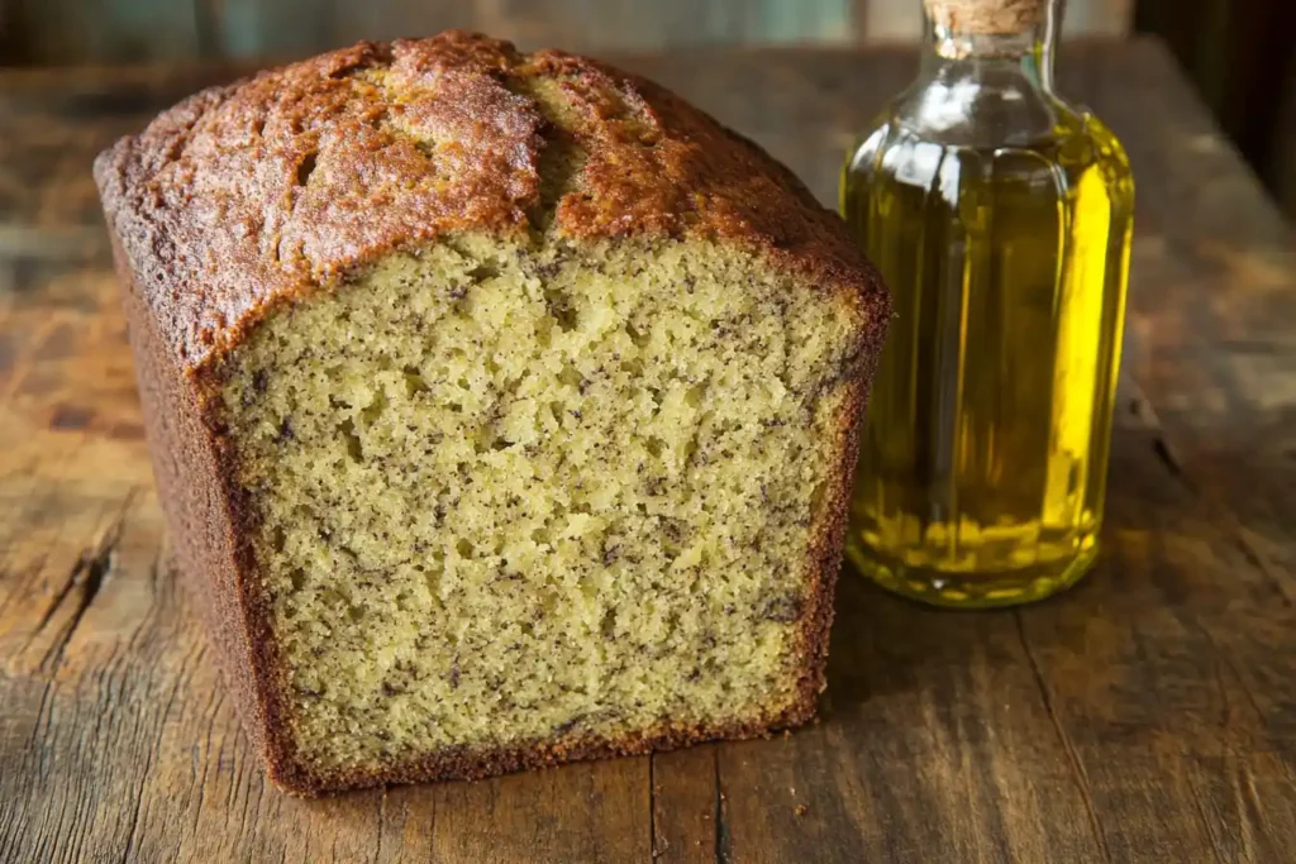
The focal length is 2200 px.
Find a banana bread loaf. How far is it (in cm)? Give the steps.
Position in the image: (490, 409)
Edge pixels: (185, 104), (801, 719)
Size in the image = √((801 - 185)² + (719 - 104)²) = 870 px
Real size ≈ 14.5 cm
Depth = focal length · real size / size in the image = 2200 · 14.5 / 870 = 36.7 cm
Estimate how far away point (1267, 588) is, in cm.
43.2
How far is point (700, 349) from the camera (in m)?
0.360
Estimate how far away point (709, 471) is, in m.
0.370
